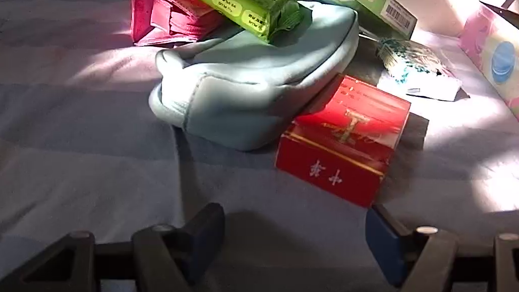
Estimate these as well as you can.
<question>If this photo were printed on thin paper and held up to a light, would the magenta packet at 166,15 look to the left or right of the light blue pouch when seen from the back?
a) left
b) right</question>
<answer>b</answer>
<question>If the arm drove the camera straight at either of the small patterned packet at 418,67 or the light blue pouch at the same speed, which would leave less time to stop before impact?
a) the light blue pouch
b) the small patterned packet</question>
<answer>a</answer>
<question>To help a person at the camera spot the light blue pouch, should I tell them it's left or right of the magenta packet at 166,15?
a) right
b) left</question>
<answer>a</answer>
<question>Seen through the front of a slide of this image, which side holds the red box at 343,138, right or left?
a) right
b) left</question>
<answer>a</answer>
